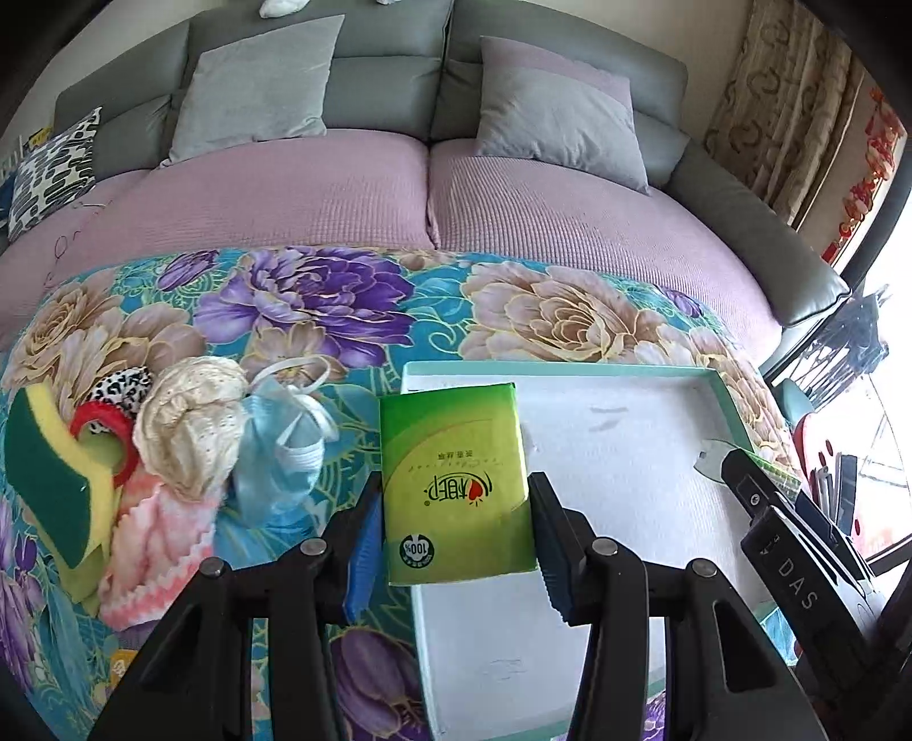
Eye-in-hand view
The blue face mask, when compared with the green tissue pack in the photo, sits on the left.
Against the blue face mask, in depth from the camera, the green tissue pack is closer.
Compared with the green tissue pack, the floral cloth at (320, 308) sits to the left in the photo.
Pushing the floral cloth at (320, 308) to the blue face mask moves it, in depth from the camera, closer
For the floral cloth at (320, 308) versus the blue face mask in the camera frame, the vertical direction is up.
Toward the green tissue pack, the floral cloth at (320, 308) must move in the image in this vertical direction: down.
